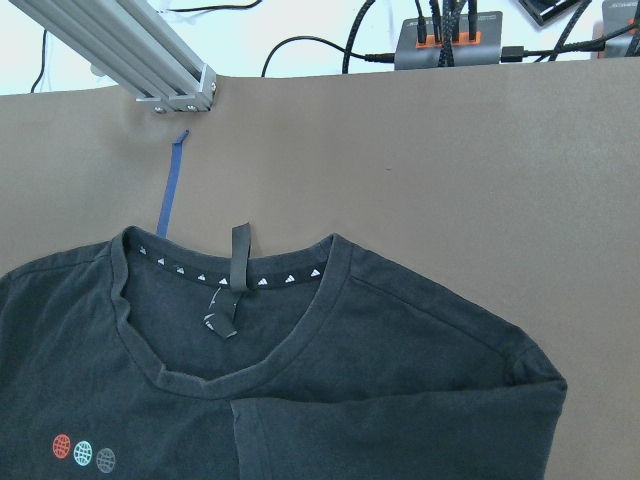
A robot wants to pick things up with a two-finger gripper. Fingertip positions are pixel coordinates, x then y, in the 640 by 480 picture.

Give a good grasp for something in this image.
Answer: [[201, 347], [258, 305]]

